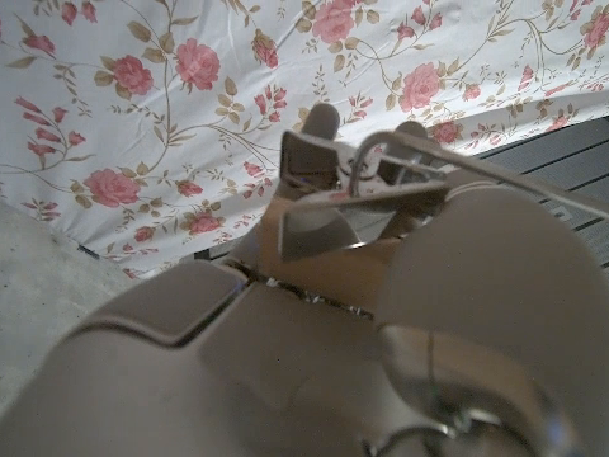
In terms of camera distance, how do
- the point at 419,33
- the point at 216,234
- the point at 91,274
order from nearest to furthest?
1. the point at 419,33
2. the point at 216,234
3. the point at 91,274

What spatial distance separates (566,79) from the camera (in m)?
0.573

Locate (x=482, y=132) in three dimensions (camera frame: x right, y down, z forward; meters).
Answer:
(0.441, -0.220, 0.645)

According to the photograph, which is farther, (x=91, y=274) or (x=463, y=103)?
(x=91, y=274)

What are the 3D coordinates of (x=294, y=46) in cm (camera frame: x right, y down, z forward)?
(-1.1, -25.7, 44.7)

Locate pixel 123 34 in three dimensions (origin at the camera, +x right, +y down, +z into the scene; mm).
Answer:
(-227, -229, 410)

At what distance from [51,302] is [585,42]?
1.289 m

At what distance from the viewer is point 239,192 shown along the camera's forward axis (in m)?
0.628

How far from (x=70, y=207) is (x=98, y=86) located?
248mm

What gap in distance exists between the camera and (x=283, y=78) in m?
0.478

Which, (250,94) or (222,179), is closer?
(250,94)

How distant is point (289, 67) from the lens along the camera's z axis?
46.9 centimetres

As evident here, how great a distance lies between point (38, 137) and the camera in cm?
48.9

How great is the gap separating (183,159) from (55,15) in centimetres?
21.8

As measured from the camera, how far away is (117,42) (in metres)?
0.415

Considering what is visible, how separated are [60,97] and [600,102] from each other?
1.164 metres

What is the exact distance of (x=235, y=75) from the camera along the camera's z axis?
1.526ft

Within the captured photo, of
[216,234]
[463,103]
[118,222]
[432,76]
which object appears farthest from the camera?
[216,234]

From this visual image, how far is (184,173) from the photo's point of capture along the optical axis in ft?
1.898

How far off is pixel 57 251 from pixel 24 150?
398mm

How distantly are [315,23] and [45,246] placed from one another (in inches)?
31.07

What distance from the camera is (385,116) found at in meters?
0.553

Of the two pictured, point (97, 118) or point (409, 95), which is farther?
point (409, 95)
